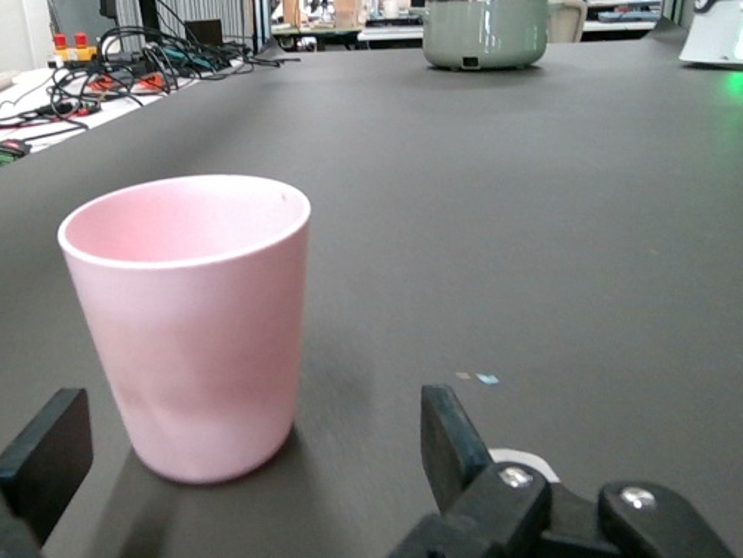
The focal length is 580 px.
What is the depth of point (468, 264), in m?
0.32
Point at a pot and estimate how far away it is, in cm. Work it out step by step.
Location: (486, 24)
Edge pixels: (424, 17), (548, 17)
Apparent size = 548 - 424 = 124 px
Real size: about 23.7 cm
Depth = focal length * real size / apparent size = 580 * 23.7 / 124 = 110.9 cm
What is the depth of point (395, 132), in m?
0.65
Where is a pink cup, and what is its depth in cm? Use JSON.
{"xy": [187, 265], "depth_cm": 14.1}
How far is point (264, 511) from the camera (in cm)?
16.8
